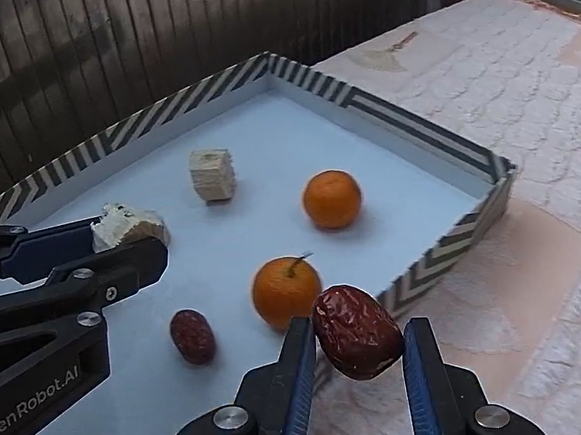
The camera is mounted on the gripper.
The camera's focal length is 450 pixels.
Query: Using a camera frame where z increases straight out from the lens, is the z value of the red date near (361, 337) larger than that of the orange near (332, 199)?
Result: no
Query: With a gradient filter shading the upper part of the frame, which of the red date or the orange near (332, 199) receives heavier shading?
Result: the orange
